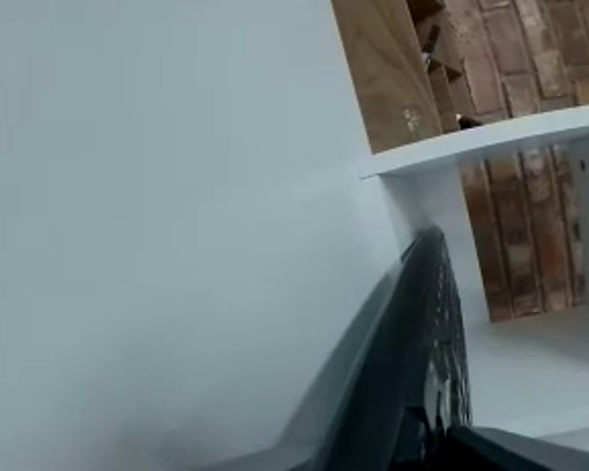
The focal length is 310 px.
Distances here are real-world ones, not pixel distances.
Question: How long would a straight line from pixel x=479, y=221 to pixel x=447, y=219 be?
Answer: About 0.107 meters, straight-line.

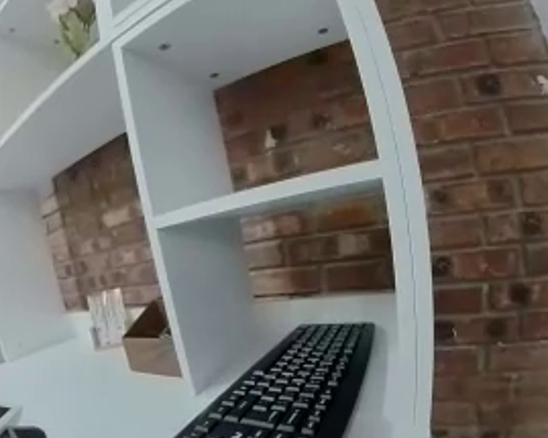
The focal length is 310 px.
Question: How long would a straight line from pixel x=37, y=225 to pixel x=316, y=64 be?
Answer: About 0.923 meters, straight-line.

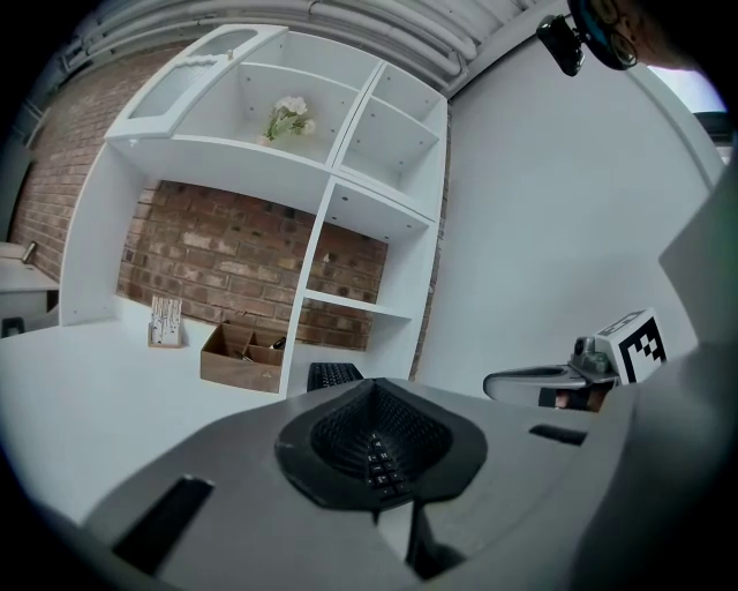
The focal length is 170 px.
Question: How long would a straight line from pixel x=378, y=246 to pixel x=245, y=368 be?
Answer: About 0.627 meters, straight-line.

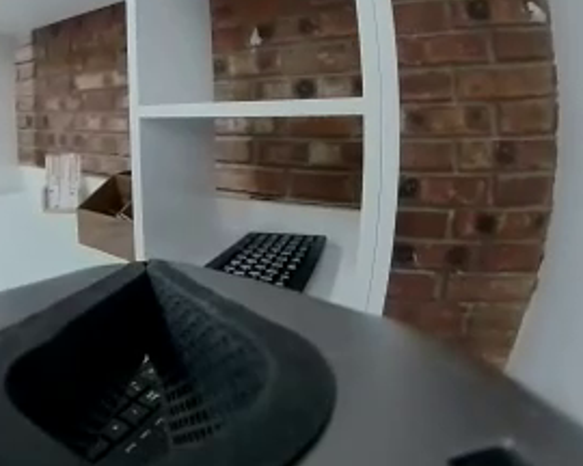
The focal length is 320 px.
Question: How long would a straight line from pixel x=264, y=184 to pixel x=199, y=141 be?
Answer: About 0.198 meters, straight-line.

